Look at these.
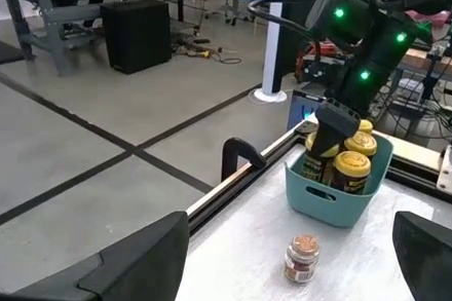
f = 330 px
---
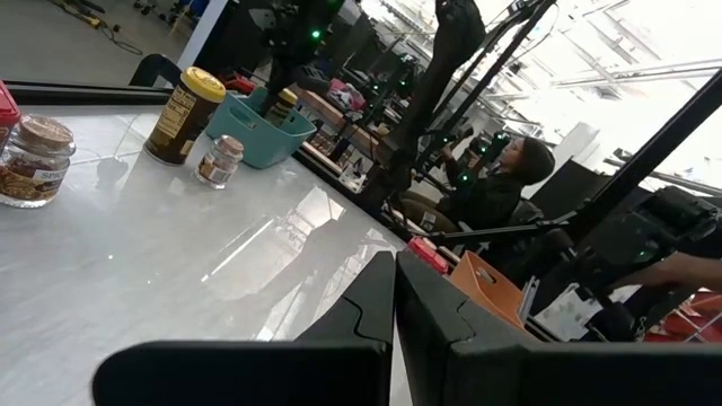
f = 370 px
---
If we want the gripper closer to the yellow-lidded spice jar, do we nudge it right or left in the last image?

left

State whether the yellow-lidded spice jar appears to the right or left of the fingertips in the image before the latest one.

right

